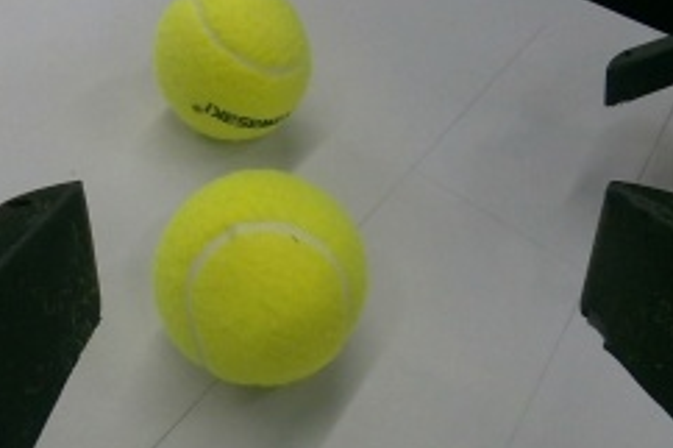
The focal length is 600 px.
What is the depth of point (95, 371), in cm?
19.5
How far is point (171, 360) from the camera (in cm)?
20.2
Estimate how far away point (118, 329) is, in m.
0.205
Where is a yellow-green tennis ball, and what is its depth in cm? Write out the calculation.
Position in the image: (232, 37)
Edges: (175, 0), (287, 112)
Size in pixels = √((287 - 175)² + (112 - 0)²) = 158 px
True size ≈ 6.1 cm
Depth = focal length · true size / size in pixels = 600 · 6.1 / 158 = 23.2 cm
